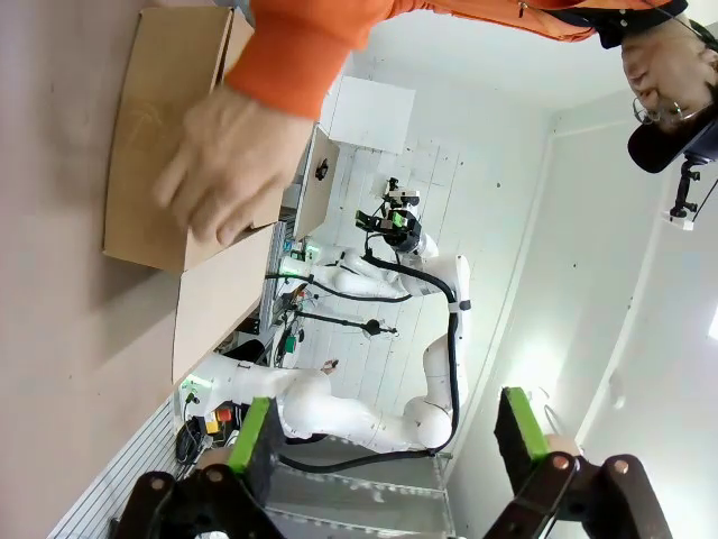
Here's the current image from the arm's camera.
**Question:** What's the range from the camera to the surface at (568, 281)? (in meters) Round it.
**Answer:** 2.32

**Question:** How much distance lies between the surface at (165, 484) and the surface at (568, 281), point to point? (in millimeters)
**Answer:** 2618

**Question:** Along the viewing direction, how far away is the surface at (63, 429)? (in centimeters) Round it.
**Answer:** 32

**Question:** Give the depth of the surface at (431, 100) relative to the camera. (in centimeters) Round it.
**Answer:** 285

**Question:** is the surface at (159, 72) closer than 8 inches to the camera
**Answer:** nope

